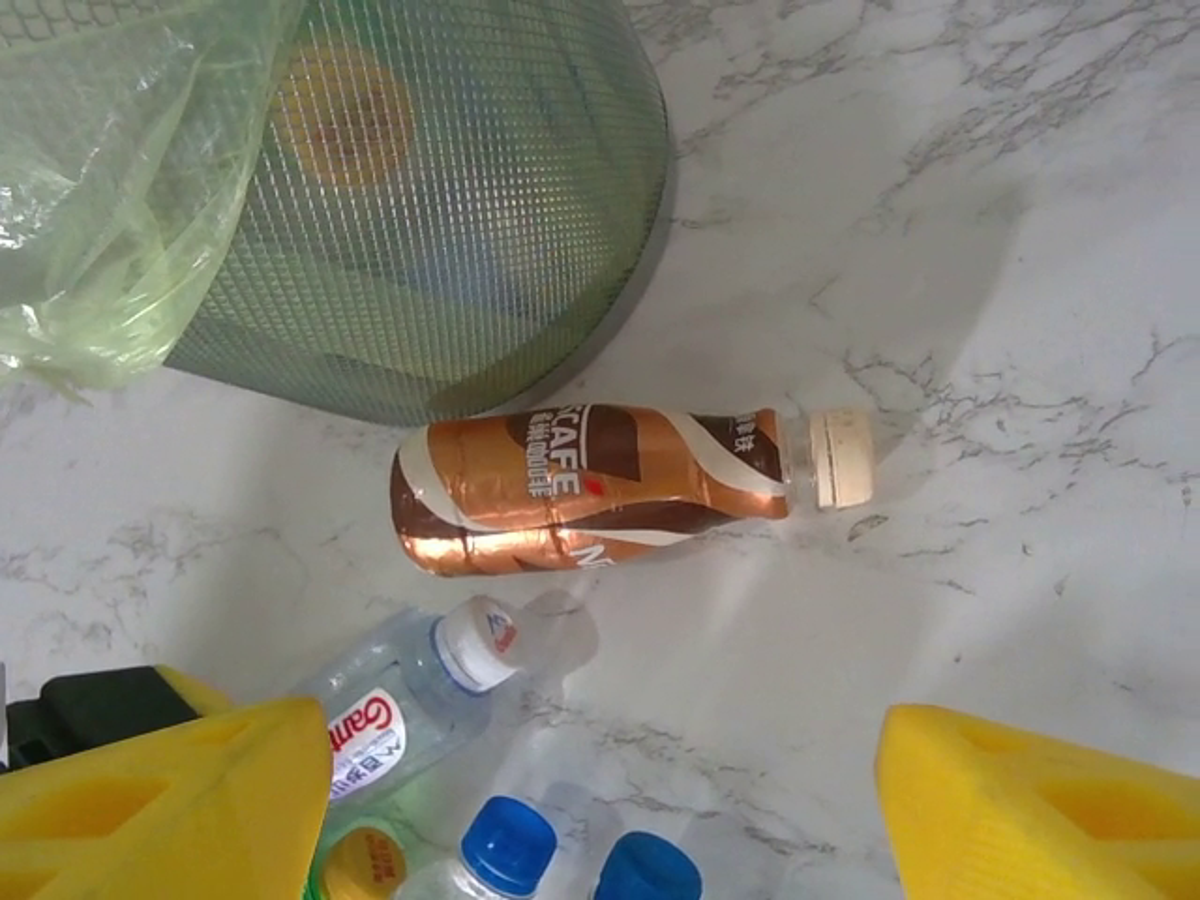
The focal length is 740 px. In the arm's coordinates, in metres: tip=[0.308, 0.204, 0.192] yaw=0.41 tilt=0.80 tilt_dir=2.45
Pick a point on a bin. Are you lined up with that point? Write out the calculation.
Bin: pixel (467, 225)
Going straight down, the gripper lands at: (827, 686)
Gap right in the picture ≈ -0.074 m
Gap up in the picture ≈ 0.129 m
Picture right, in the arm's axes = (cos(yaw), sin(yaw)) = (cos(0.41), sin(0.41)) = (0.917, 0.399)
Picture up, in the arm's axes = (-sin(yaw), cos(yaw)) = (-0.399, 0.917)
Move = gap right × picture right + gap up × picture up = -0.074 × (0.917, 0.399) + 0.129 × (-0.399, 0.917) = (-0.119, 0.089) m
Goal = tip + move = (0.308, 0.204) + (-0.119, 0.089) = (0.189, 0.293) m
Length of the move = √((-0.119)² + 0.089²) = 0.149 m
Lined up (within 0.02 m)? 0.149 ≥ 0.02, so no
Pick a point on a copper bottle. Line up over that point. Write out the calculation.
Copper bottle: pixel (565, 494)
Going straight down, the gripper lands at: (827, 686)
Gap right in the picture ≈ -0.070 m
Gap up in the picture ≈ 0.061 m
Picture right, in the arm's axes = (cos(yaw), sin(yaw)) = (cos(0.41), sin(0.41)) = (0.917, 0.399)
Picture up, in the arm's axes = (-sin(yaw), cos(yaw)) = (-0.399, 0.917)
Move = gap right × picture right + gap up × picture up = -0.070 × (0.917, 0.399) + 0.061 × (-0.399, 0.917) = (-0.089, 0.028) m
Goal = tip + move = (0.308, 0.204) + (-0.089, 0.028) = (0.219, 0.232) m
Length of the move = √((-0.089)² + 0.028²) = 0.093 m
Lined up before the move (within 0.02 m)? 0.093 ≥ 0.02, so no
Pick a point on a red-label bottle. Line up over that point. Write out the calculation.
Red-label bottle: pixel (385, 711)
Going straight down, the gripper lands at: (827, 686)
Gap right in the picture ≈ -0.143 m
Gap up in the picture ≈ -0.010 m
Picture right, in the arm's axes = (cos(yaw), sin(yaw)) = (cos(0.41), sin(0.41)) = (0.917, 0.399)
Picture up, in the arm's axes = (-sin(yaw), cos(yaw)) = (-0.399, 0.917)
Move = gap right × picture right + gap up × picture up = -0.143 × (0.917, 0.399) + (-0.010) × (-0.399, 0.917) = (-0.127, -0.066) m
Goal = tip + move = (0.308, 0.204) + (-0.127, -0.066) = (0.181, 0.138) m
Length of the move = √((-0.127)² + (-0.066)²) = 0.143 m
Lined up before the move (within 0.02 m)? 0.143 ≥ 0.02, so no
